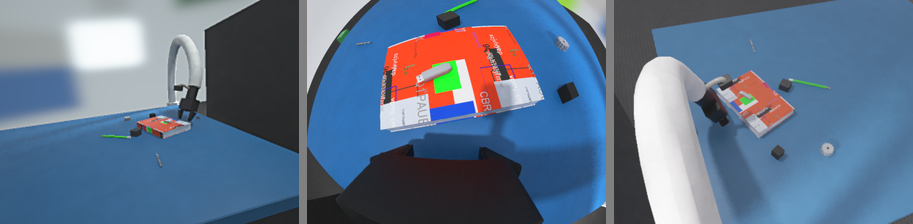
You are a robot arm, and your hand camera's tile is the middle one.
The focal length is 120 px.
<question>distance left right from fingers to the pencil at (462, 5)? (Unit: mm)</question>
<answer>right by 28 mm</answer>
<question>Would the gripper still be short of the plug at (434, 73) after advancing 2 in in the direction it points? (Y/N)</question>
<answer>N</answer>
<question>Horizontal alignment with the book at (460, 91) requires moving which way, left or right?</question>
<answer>right</answer>
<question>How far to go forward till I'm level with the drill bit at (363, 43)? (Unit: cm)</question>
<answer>around 13.9 cm</answer>
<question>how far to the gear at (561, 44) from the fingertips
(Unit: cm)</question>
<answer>around 32.3 cm</answer>
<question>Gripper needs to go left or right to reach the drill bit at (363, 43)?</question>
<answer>left</answer>
